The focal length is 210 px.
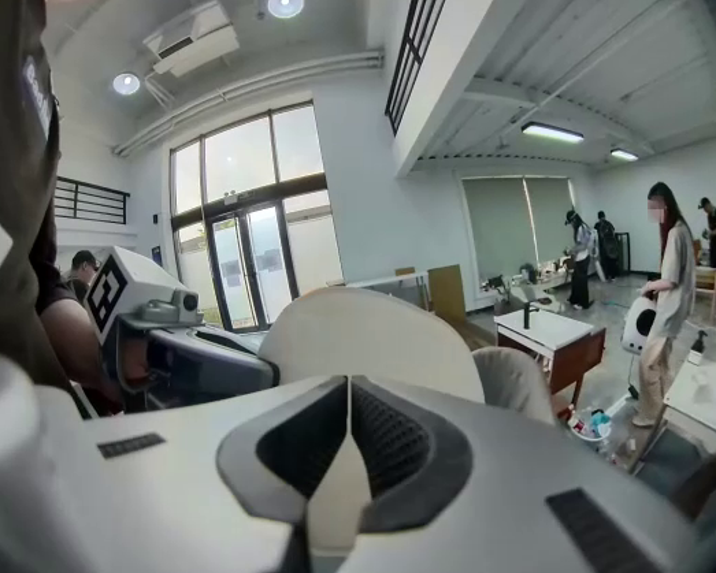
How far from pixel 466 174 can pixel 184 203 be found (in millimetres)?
5864

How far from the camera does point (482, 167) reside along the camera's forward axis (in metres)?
3.372

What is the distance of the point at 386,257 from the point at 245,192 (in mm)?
2940

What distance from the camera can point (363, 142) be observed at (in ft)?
10.278

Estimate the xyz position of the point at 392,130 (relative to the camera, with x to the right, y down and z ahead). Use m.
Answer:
(0.643, -2.785, 3.109)

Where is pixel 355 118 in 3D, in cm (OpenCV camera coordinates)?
(-2.1, -303.0, 305.0)

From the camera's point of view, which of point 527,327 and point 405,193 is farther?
point 405,193

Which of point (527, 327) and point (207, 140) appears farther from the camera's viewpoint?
point (207, 140)

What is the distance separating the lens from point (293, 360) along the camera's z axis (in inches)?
5.58

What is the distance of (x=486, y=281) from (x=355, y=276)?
2.624 meters

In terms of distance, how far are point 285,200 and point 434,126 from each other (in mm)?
2787

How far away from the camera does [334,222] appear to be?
332.0cm

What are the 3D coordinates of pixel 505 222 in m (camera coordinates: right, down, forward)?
(3.041, -1.273, 3.619)

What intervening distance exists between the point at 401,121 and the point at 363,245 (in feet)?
6.558

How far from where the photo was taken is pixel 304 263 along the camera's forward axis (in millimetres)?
3686

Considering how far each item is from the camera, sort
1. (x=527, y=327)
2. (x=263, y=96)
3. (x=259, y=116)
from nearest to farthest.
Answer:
(x=527, y=327), (x=263, y=96), (x=259, y=116)

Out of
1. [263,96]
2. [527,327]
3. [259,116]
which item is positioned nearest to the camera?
[527,327]

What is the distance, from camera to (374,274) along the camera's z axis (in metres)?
3.452

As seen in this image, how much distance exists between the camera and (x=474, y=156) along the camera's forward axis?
3211 millimetres

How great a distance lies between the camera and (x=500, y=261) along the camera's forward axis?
3.728m

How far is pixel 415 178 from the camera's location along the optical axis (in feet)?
10.749

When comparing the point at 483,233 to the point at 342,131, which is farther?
the point at 483,233

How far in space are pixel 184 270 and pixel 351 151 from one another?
4.169 meters
